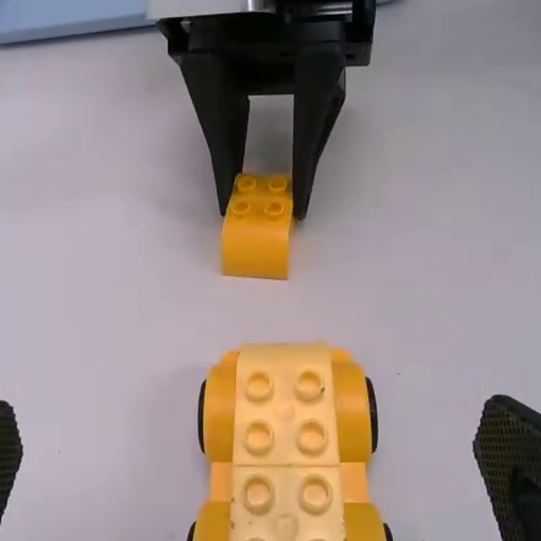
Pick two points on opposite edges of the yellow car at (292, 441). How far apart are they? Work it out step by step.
Real span ≈ 5.5 cm
Opposite edges: (203, 441), (372, 441)
Span in pixels = 372 - 203 = 169 px
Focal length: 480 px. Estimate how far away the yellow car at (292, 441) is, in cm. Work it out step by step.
Depth = focal length * real span / span in pixels = 480 * 5.5 / 169 = 15.6 cm
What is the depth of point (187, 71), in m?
0.216
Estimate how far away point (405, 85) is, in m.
0.318
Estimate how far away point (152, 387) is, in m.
0.199
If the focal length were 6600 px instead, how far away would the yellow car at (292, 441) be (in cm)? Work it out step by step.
Depth = focal length * real span / span in pixels = 6600 * 5.5 / 169 = 214.8 cm
